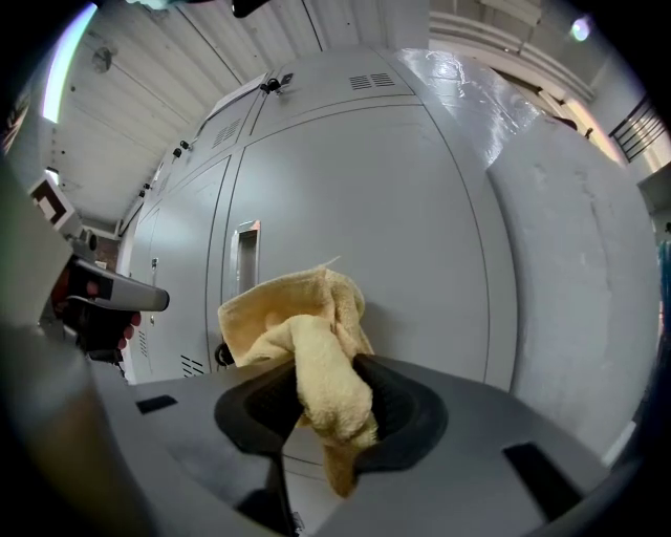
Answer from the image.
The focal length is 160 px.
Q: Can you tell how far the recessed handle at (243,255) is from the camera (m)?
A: 0.155 metres
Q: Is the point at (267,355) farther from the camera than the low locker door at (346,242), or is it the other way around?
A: the low locker door at (346,242)
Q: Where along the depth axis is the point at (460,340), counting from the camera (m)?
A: 0.099 metres
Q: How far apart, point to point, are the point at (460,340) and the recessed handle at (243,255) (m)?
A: 0.215 metres
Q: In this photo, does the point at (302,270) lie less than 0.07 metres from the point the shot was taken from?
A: no
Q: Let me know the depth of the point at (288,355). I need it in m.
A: 0.095 metres
